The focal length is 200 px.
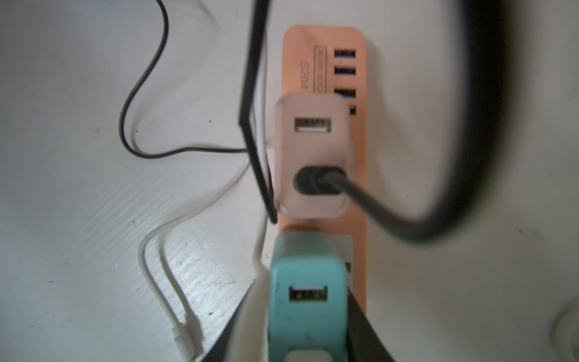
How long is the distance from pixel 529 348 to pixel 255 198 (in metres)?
0.22

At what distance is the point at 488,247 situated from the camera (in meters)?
0.15

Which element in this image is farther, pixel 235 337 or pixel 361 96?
pixel 361 96

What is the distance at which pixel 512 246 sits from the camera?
0.492 feet

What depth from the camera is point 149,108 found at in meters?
0.14

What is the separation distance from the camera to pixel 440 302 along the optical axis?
0.14 m

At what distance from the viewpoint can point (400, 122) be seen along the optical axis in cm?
15.2

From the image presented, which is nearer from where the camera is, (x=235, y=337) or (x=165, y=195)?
(x=235, y=337)

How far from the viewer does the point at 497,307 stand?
0.15 meters

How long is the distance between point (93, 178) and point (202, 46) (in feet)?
0.38

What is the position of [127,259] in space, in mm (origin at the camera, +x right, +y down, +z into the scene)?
(-113, 52, 137)

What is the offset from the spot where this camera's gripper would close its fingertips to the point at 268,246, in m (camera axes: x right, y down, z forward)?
(-0.019, -0.006, 0.046)

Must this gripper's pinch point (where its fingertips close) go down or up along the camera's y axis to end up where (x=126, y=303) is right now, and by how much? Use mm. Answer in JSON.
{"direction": "down", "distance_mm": 28}

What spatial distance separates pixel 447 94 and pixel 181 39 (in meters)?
0.20

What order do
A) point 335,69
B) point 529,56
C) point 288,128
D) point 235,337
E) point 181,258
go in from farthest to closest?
point 529,56
point 181,258
point 335,69
point 288,128
point 235,337

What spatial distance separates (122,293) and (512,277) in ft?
0.90

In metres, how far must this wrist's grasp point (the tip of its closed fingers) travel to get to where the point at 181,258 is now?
0.09

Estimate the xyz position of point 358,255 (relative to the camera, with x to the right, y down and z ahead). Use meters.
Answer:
(0.034, 0.039, 0.109)

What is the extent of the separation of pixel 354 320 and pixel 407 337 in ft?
0.36

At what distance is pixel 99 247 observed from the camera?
137 mm

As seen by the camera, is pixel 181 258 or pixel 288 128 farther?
pixel 181 258

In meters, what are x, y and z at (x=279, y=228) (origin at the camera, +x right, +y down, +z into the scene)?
(-0.008, 0.025, 0.106)

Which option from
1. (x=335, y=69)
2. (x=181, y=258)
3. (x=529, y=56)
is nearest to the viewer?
(x=335, y=69)

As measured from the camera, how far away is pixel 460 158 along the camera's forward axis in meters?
0.15

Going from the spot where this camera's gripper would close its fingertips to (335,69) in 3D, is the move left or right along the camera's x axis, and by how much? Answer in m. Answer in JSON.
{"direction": "right", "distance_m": 0.023}

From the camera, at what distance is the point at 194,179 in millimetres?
142

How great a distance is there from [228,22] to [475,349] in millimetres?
284
